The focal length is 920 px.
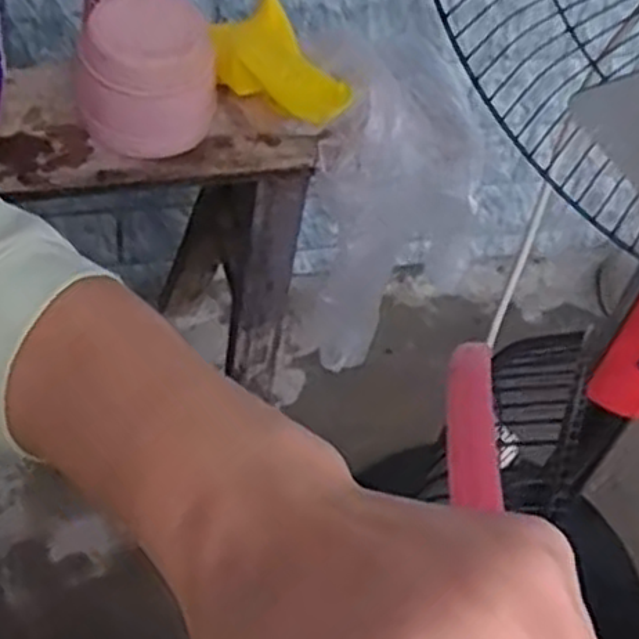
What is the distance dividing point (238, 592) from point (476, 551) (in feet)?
0.178

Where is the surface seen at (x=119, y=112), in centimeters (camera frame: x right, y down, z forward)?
(-15.8, -16.3, 71.4)

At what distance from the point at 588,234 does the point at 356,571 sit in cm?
125.8

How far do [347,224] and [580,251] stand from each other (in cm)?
70.0

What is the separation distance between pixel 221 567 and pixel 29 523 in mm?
933

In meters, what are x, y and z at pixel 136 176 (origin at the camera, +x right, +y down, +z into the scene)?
(-0.149, -0.116, 0.737)

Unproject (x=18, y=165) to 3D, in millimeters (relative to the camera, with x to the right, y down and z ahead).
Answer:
(-242, -124, 729)

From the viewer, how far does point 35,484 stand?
1.097 meters

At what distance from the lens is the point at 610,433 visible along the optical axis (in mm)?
748

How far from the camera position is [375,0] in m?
0.982

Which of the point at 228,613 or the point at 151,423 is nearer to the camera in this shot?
the point at 228,613

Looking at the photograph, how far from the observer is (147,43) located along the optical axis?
68.1 centimetres

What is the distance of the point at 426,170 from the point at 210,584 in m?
0.619

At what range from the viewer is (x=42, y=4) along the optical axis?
0.930 m

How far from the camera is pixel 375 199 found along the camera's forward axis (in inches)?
30.31

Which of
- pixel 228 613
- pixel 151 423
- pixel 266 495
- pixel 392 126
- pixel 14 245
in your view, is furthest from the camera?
pixel 392 126

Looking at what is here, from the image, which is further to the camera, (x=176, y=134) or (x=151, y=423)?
(x=176, y=134)

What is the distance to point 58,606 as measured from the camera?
1.007m

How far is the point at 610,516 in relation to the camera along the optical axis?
3.842 feet

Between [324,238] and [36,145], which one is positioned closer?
[36,145]

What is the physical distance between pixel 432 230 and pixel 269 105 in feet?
0.635

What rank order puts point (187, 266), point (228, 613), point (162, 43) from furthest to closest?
point (187, 266)
point (162, 43)
point (228, 613)

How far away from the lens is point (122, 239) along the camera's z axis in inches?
48.56
